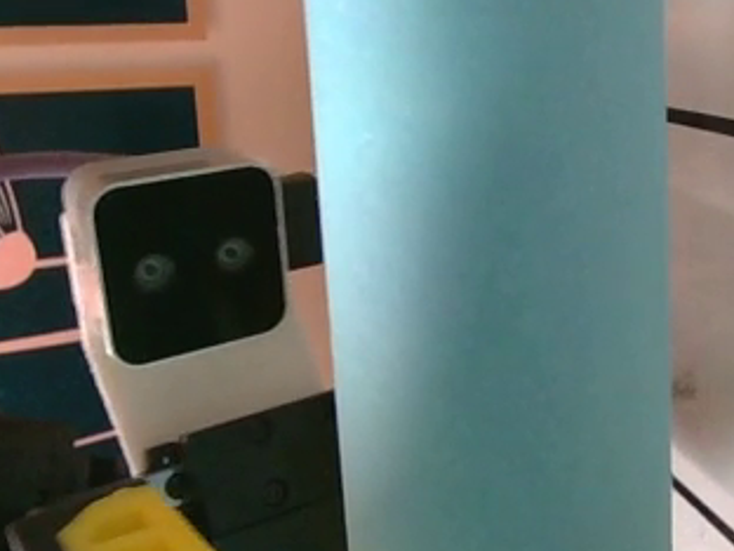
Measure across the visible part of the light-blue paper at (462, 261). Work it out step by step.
True size ≈ 2.3 cm
Opposite edges: (328, 265), (666, 256)
Apparent size = sqrt((666 - 328)^2 + (265 - 256)^2) = 338 px
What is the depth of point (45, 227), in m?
0.632
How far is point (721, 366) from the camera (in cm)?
22.8
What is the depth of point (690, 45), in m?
0.226
